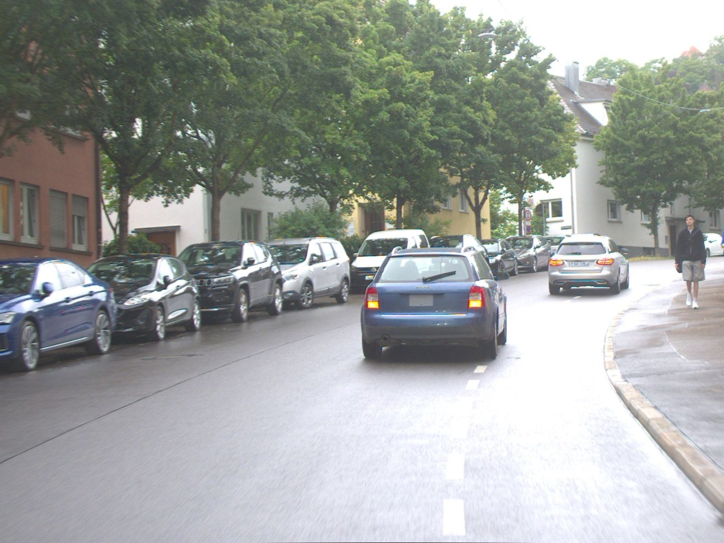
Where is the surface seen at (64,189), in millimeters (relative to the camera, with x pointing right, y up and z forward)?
(-7230, 1973, 37760)

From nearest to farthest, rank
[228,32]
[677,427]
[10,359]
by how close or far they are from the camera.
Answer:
[677,427]
[10,359]
[228,32]

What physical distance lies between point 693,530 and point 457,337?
10.4 m

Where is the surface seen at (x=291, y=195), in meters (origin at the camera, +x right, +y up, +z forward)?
(-2.16, 2.32, 47.30)

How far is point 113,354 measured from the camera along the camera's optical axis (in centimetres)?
2286

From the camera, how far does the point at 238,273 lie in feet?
99.3

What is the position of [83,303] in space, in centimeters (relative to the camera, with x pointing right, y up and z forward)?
(-390, -45, 2177)

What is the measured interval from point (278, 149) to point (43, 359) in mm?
22697

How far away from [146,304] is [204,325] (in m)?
2.95

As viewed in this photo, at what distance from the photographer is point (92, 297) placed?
22.1m

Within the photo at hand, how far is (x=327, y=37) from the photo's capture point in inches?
1498

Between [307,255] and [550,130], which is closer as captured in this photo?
[307,255]

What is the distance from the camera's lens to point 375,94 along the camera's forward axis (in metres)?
45.8

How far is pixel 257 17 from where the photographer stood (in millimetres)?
31564

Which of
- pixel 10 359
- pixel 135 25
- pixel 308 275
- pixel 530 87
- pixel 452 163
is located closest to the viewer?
pixel 10 359

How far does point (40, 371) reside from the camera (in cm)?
1995

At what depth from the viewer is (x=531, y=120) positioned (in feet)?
201

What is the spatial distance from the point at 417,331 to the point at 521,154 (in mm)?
48114

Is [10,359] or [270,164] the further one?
[270,164]

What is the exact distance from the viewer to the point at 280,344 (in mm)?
23284

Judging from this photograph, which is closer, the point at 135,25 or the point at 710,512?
the point at 710,512

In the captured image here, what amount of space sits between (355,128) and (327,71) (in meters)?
7.77

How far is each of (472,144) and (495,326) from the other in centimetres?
3436
